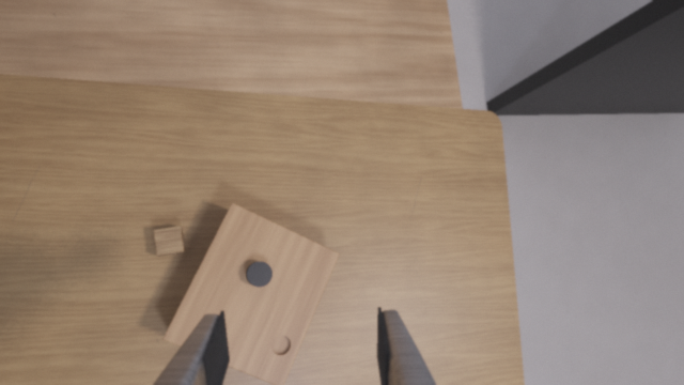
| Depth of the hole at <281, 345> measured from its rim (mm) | 4 |
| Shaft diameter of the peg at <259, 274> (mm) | 17 |
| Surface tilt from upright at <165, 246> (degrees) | 90 |
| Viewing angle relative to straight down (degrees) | 18 |
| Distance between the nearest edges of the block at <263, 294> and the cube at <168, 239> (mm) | 15 |
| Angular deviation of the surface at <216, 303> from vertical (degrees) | 90 |
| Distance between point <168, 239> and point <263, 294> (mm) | 81 |
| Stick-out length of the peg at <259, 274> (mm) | 11 |
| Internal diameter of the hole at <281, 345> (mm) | 14 |
